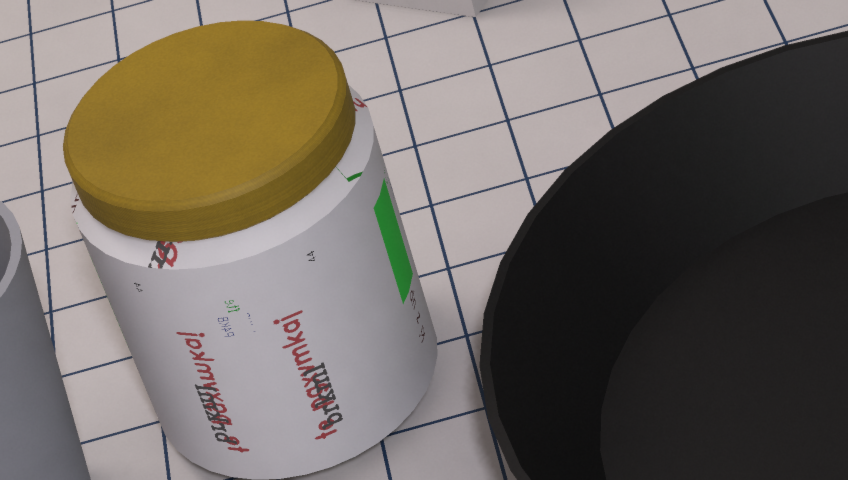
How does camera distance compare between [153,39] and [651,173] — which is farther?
[153,39]

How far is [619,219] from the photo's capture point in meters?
0.725

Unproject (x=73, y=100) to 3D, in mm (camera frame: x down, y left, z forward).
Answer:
(-51, 128, 878)

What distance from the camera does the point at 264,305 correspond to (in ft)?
2.166

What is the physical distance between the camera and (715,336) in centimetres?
71.2

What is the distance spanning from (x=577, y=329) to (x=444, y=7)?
19.7cm

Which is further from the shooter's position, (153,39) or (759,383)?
(153,39)

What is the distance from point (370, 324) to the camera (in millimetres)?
684

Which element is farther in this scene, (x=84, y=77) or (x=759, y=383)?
(x=84, y=77)

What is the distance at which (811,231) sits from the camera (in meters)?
0.737

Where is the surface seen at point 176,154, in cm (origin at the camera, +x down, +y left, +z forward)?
(-2.3, 6.7, 65.5)

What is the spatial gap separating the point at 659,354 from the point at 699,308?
0.021m

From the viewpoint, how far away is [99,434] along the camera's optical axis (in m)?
0.744

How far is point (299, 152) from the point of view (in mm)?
645

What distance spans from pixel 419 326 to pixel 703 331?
0.085 meters

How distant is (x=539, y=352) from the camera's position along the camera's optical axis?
689 mm

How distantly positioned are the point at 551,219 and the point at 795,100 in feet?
0.298
